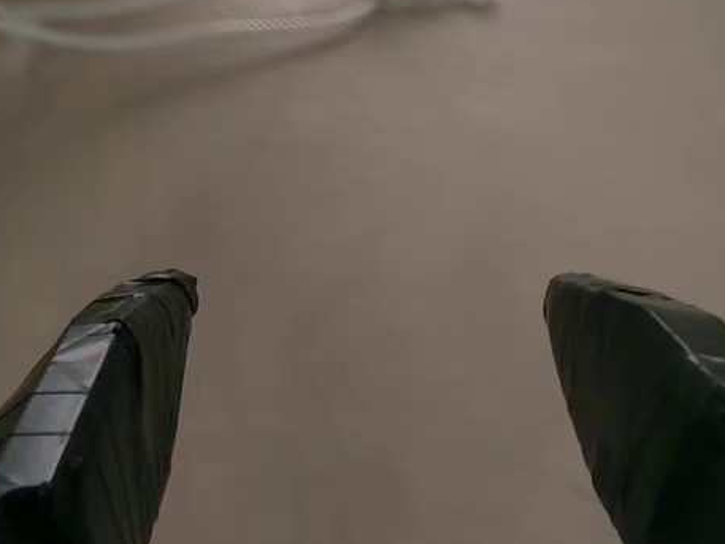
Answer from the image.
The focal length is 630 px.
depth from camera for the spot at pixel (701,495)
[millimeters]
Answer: 69 mm
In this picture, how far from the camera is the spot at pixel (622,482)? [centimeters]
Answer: 8.1 cm
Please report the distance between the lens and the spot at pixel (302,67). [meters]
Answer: 0.218 m
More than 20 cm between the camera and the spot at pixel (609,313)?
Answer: nope
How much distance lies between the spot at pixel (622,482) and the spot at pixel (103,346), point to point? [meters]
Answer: 0.064 m
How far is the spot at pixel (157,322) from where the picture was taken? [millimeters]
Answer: 83 mm
